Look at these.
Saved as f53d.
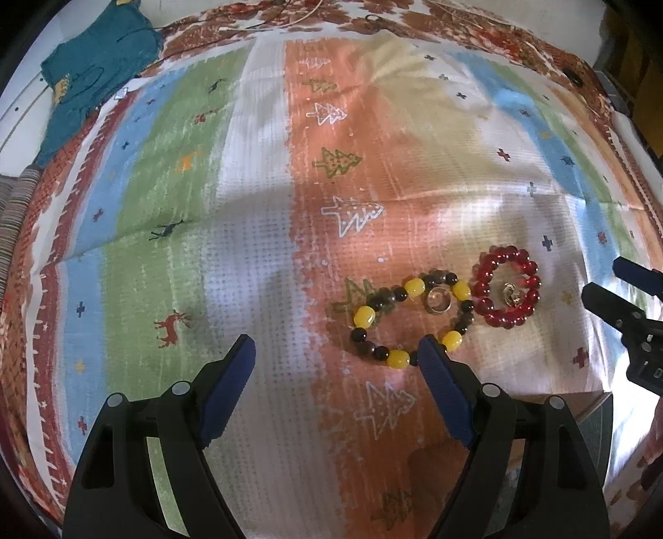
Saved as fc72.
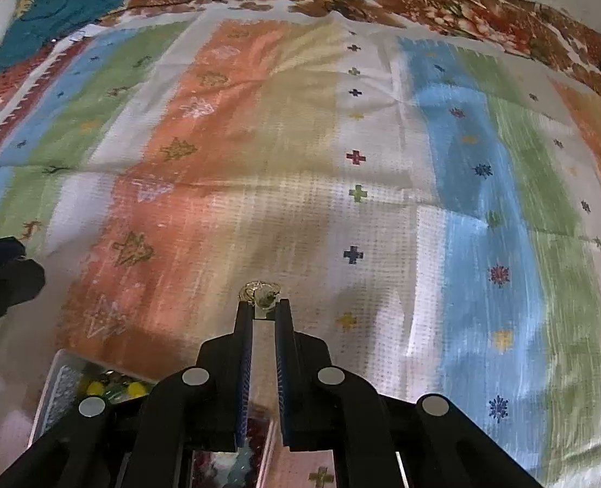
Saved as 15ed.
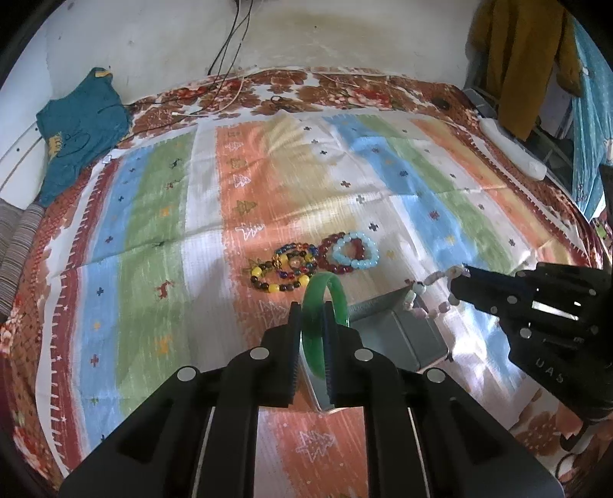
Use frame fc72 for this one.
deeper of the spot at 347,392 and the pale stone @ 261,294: the pale stone @ 261,294
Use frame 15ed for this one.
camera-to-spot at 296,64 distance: 75 centimeters
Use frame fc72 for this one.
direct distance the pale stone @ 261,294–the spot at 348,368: 13 centimeters
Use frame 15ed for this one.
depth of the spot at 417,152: 55 centimeters
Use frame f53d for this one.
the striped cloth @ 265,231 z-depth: 17 centimeters
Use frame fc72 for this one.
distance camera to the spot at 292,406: 7 centimeters
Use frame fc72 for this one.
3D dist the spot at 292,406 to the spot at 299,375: 1 centimeter
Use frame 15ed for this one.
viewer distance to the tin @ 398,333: 26 centimeters
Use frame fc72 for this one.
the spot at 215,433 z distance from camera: 6 centimeters
